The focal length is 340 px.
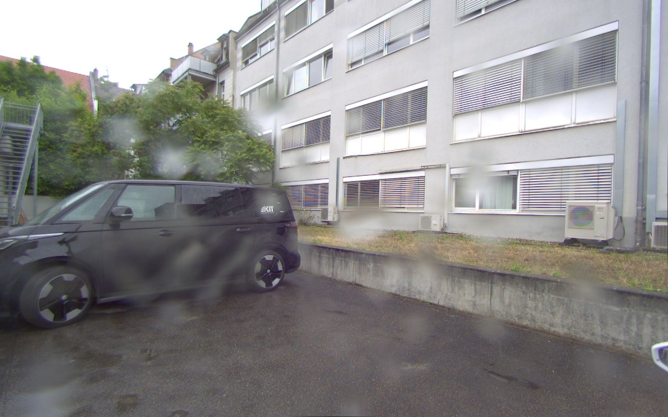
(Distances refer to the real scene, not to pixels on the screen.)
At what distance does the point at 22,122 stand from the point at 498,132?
21.4 m

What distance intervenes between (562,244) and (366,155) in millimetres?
7852

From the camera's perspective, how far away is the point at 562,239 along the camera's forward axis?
8.43 meters

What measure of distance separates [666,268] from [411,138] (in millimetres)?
8609

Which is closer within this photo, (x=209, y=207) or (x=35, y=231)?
(x=35, y=231)

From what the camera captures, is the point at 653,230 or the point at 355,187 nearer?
the point at 653,230

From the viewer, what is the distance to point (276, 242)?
618 cm

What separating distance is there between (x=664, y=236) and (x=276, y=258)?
26.3ft

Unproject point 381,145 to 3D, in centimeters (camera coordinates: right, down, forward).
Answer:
(181, -252, 1366)

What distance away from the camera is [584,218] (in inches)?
323

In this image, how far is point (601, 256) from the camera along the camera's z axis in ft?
20.0

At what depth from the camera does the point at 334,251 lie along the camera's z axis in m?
7.22

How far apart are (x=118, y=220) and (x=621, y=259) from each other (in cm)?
793

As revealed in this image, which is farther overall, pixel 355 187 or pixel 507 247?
pixel 355 187

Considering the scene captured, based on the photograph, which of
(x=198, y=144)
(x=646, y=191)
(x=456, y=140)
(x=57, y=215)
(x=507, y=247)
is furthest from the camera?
(x=198, y=144)

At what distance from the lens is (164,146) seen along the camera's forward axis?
52.3ft

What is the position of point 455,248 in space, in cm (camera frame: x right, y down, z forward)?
(239, 72, 687)

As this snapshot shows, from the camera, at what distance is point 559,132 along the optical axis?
29.3 ft

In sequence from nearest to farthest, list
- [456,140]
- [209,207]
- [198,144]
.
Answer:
1. [209,207]
2. [456,140]
3. [198,144]

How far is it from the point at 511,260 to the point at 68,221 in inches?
246

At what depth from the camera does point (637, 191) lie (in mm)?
7705

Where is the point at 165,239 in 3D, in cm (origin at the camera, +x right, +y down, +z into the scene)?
(-252, 40, 505)

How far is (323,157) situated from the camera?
16469mm
